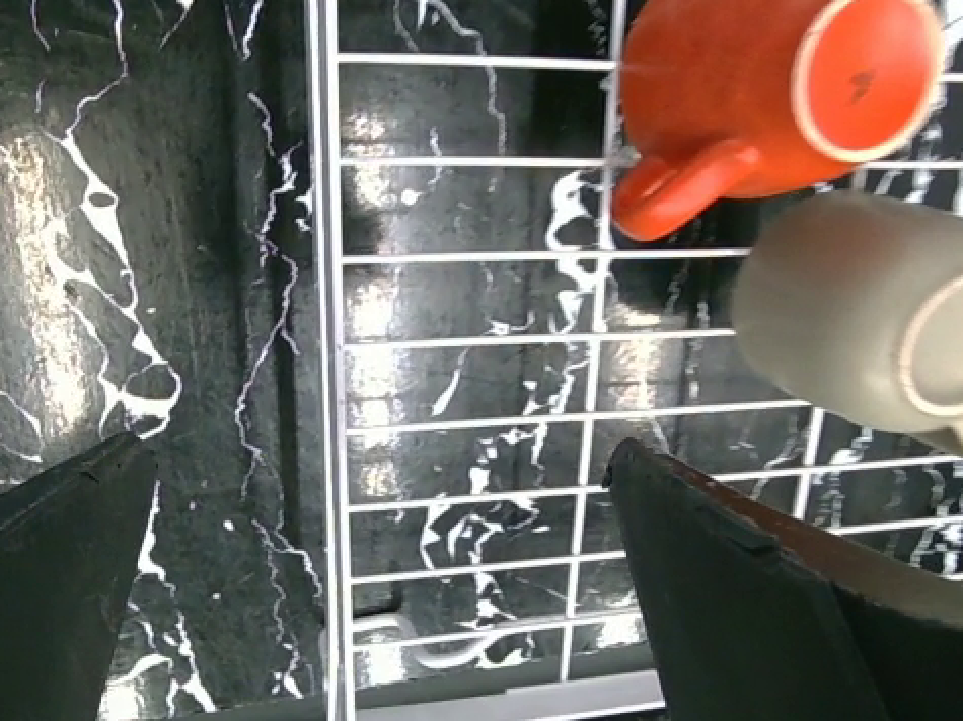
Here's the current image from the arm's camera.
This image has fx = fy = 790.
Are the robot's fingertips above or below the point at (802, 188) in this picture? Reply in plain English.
The robot's fingertips appear below the point at (802, 188) in the picture.
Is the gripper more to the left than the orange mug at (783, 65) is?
yes
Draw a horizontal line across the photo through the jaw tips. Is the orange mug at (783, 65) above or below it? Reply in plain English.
The orange mug at (783, 65) appears above the jaw tips in the photo.
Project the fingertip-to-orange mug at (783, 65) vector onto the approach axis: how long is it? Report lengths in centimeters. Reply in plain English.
Counting only the direction the gripper points, the orange mug at (783, 65) is ahead of the jaw tips by 7.5 centimeters.
